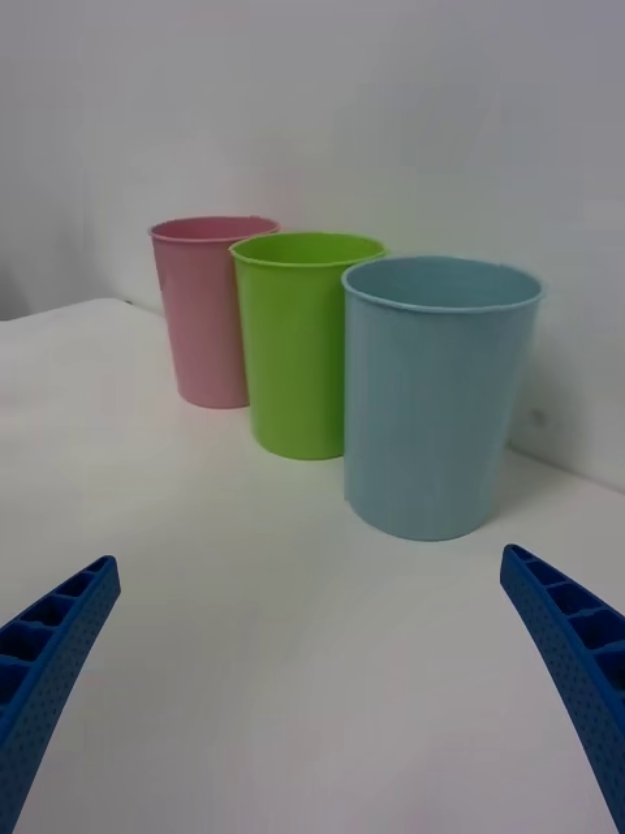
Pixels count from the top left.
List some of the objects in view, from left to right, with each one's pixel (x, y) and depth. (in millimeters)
pink cup: [194, 265], 585 mm
green cup: [291, 295], 480 mm
light blue cup: [436, 347], 368 mm

